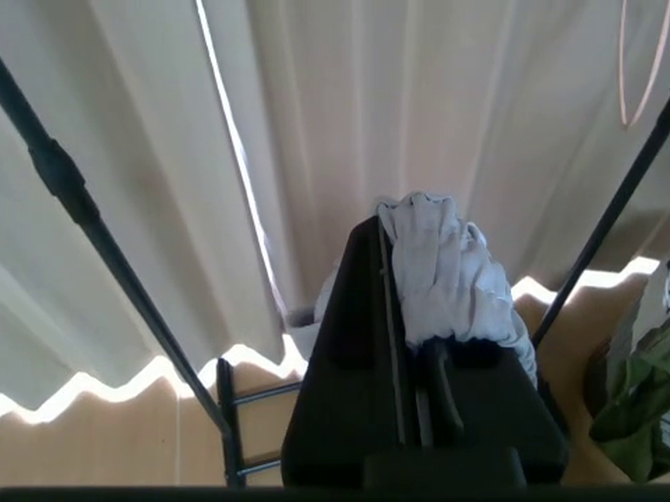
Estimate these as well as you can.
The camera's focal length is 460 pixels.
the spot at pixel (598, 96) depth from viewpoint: 29.3 in
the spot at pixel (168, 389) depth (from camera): 45.8 in
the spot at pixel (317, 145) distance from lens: 28.8 in
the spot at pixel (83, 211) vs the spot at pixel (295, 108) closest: the spot at pixel (83, 211)
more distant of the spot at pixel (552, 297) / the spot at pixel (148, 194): the spot at pixel (552, 297)
